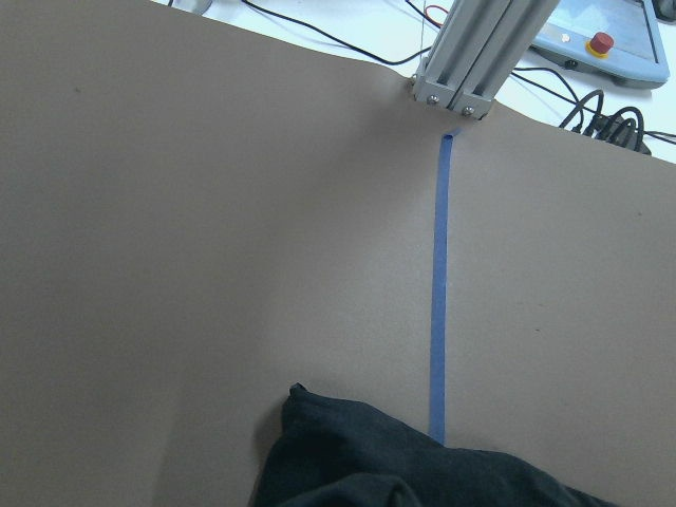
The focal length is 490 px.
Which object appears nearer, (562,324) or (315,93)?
(562,324)

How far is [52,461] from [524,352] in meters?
0.282

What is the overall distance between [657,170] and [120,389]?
0.489 metres

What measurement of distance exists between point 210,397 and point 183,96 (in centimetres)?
22.4

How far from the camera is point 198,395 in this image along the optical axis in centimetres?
26.7

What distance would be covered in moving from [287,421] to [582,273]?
255 millimetres

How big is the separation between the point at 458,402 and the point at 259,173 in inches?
8.00

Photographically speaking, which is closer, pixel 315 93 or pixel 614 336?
pixel 614 336

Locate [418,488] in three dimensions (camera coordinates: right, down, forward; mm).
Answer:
(42, 122, 258)

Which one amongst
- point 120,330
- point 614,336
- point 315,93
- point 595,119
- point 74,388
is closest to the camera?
point 74,388

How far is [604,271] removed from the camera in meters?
0.385

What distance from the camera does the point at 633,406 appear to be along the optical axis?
13.06 inches

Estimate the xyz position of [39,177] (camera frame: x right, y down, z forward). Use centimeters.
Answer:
(-18.7, -4.9, 30.6)

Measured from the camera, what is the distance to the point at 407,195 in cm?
37.2

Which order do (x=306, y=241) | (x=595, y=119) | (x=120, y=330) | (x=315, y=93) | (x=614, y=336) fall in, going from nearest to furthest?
(x=120, y=330), (x=306, y=241), (x=614, y=336), (x=315, y=93), (x=595, y=119)

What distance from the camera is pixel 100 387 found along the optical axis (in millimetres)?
257

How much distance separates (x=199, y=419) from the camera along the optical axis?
10.27 inches

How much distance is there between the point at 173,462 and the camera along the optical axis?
0.248 m

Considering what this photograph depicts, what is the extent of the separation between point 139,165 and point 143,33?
13.1 centimetres

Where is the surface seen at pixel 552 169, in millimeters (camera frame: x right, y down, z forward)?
(186, -75, 427)

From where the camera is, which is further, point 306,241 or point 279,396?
point 306,241

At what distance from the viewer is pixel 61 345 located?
0.262 meters

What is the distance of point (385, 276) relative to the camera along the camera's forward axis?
33.3 cm
